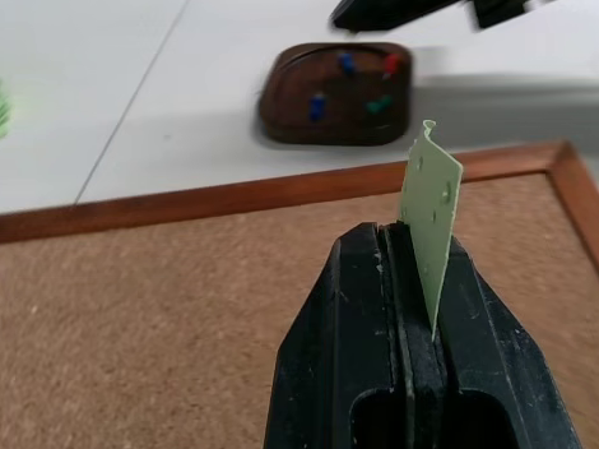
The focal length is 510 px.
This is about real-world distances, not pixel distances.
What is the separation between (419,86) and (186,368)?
21.2 cm

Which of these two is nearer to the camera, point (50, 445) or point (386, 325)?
point (386, 325)

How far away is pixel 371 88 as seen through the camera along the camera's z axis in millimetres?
297

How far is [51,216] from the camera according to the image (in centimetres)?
26.4

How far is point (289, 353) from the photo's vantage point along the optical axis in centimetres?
6.7

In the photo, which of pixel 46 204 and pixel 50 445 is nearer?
pixel 50 445

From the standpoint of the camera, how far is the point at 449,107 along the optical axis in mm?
284

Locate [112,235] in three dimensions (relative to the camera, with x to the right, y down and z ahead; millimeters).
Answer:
(-89, 5, 251)

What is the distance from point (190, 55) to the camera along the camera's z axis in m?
0.377

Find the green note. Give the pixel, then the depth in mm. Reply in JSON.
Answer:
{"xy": [428, 211], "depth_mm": 74}

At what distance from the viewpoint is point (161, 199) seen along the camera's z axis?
259 millimetres

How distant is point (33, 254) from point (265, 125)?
13.6 centimetres

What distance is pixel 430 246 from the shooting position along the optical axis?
2.80 inches

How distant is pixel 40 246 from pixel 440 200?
0.234 metres

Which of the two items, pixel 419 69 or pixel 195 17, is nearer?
pixel 419 69

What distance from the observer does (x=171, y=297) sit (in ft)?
0.714

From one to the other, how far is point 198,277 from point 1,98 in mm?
246

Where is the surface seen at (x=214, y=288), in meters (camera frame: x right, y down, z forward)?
(-0.035, 0.027, 0.216)
